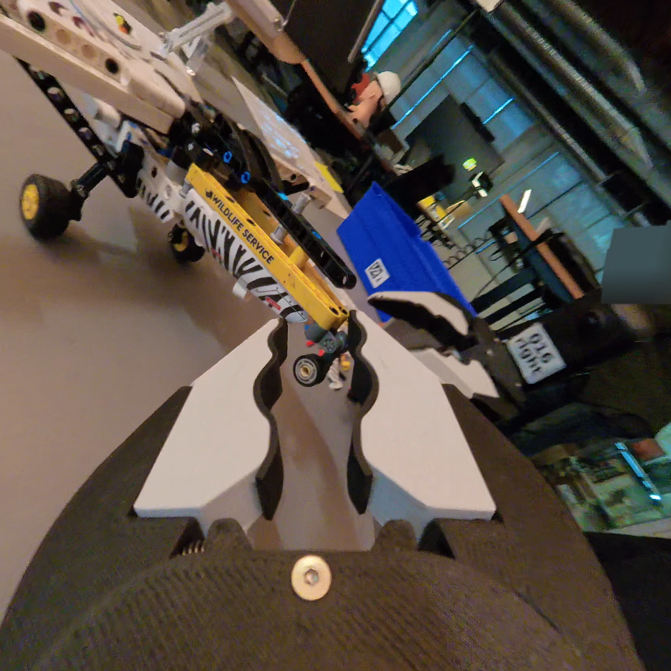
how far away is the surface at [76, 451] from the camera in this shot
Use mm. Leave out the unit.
138
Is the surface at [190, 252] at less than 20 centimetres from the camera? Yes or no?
no
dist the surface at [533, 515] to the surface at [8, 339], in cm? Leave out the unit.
20.4
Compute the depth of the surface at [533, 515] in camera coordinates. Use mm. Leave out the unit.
63
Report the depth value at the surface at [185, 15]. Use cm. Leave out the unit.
329.7
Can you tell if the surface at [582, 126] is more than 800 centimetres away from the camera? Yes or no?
no
